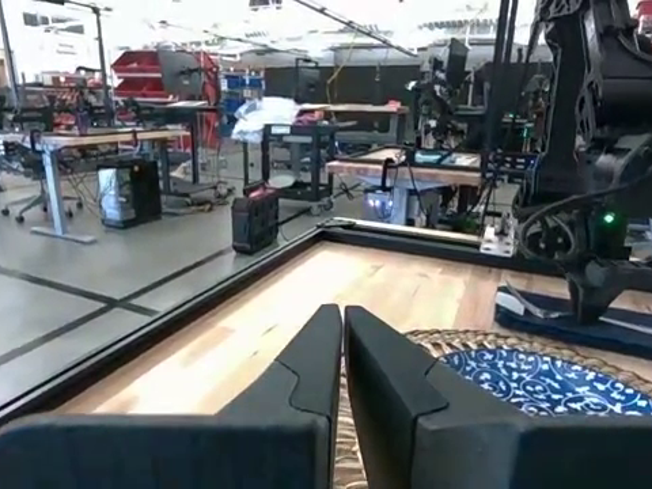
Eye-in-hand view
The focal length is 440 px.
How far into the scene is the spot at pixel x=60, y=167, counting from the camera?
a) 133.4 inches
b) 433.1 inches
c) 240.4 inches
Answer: a)
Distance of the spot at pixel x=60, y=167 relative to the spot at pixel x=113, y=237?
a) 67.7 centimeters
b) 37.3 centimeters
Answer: a)
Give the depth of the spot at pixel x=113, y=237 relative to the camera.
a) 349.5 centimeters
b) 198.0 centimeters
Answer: a)
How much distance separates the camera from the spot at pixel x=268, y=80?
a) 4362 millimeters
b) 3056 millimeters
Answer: a)
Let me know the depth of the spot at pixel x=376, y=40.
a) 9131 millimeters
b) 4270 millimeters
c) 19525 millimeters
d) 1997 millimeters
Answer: b)
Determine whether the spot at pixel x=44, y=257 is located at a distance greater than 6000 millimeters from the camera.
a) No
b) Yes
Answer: a)
